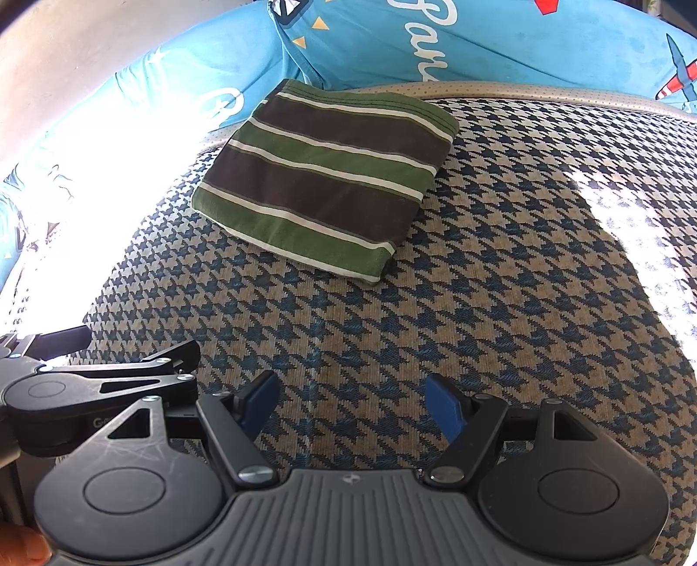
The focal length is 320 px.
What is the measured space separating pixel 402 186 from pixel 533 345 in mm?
142

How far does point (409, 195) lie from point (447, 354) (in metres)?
0.114

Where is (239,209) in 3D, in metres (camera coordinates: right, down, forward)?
(-0.094, -0.079, 0.256)

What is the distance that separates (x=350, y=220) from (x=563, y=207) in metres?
0.175

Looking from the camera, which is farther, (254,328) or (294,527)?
(254,328)

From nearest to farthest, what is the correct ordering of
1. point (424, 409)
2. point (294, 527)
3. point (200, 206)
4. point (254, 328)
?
point (294, 527) → point (424, 409) → point (254, 328) → point (200, 206)

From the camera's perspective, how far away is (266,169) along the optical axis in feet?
0.854

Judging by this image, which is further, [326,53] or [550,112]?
[326,53]

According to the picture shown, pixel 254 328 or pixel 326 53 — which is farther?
pixel 326 53

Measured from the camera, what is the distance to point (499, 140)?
26.1 cm

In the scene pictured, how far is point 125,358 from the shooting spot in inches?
9.47

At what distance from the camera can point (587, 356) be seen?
16.1 centimetres

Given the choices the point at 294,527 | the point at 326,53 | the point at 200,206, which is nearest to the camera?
the point at 294,527

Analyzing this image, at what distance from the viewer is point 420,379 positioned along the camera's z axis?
0.604 ft

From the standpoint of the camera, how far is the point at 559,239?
0.666 ft

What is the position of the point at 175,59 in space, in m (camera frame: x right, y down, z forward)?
(-0.241, -0.335, 0.303)

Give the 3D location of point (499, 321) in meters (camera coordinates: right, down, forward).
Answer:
(0.094, 0.012, 0.189)

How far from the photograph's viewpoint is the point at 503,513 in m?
0.043

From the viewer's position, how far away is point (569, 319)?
0.578 feet

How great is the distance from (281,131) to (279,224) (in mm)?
101

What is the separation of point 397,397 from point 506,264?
0.117 meters

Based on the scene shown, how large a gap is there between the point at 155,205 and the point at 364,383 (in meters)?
0.337

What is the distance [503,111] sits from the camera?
0.285m
